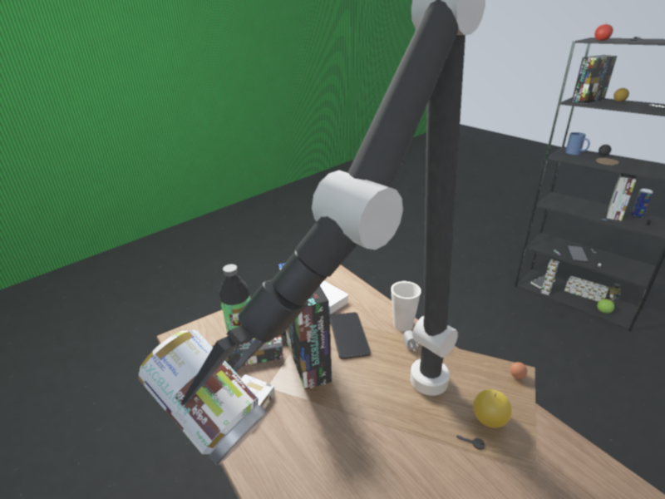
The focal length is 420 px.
Is the bottle @ (x=233, y=296) out past 500 mm from the camera?
Yes
Estimate how far from the lens the plug @ (x=410, y=341) is. [millimeters] Reply in plain English.
That's 976 mm.
Looking at this photo, what's the depth of the box @ (x=312, y=341)? [millimeters] Reply in plain English.
835 mm, roughly.
What's the range from the camera to the spot at pixel (x=349, y=224)? [millimeters] Reply in plain English.
It's about 379 mm away.
Straight-line distance, the cup @ (x=405, y=305) to the box @ (x=312, y=341)? [millimeters] Reply in plain English.
I get 274 mm.
